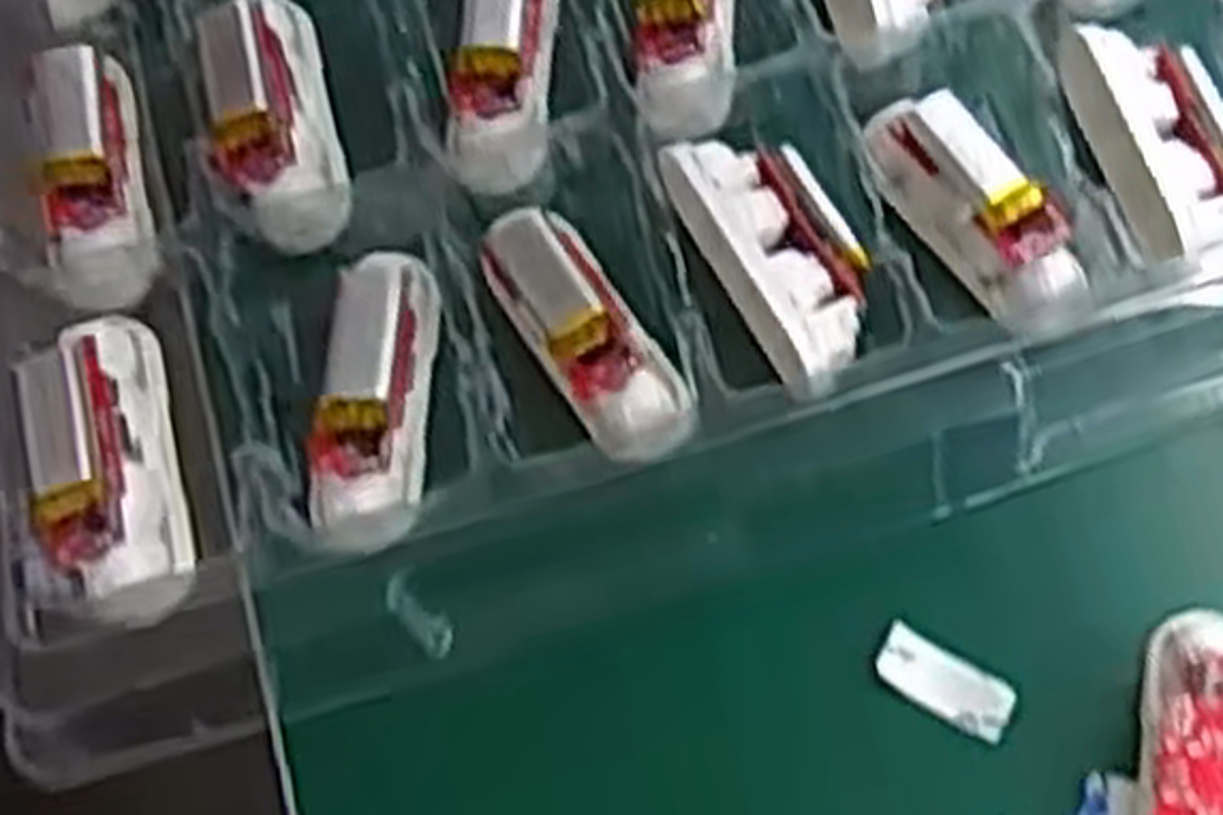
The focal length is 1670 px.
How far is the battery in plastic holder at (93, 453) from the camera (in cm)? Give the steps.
Edges: (75, 324), (125, 627)
Physical size ≈ 6.0 cm
Apparent size = sqrt((125 - 75)^2 + (627 - 324)^2) = 307 px
Depth = focal length * physical size / apparent size = 1670 * 6.0 / 307 = 32.6 cm
